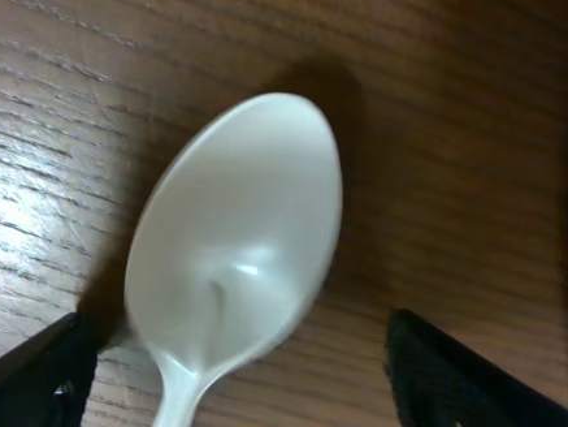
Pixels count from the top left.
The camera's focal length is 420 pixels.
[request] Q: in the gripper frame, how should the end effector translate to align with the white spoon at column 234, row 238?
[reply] Relative to where the gripper currently aims, the white spoon at column 234, row 238 lies 0.001 meters to the right and 0.027 meters up.
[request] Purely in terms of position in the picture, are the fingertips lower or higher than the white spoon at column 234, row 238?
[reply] In the picture, the fingertips appear lower than the white spoon at column 234, row 238.
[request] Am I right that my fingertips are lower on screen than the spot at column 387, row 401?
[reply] No.
